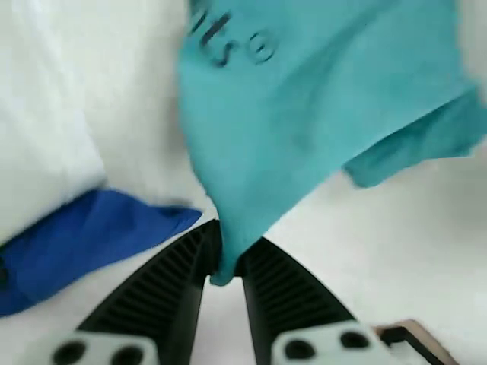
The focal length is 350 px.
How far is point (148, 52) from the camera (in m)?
0.184
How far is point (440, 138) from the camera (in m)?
0.173
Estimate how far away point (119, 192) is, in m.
0.177
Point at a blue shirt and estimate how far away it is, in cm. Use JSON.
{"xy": [68, 244], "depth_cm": 18.1}
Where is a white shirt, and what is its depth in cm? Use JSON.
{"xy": [37, 144], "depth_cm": 20.3}
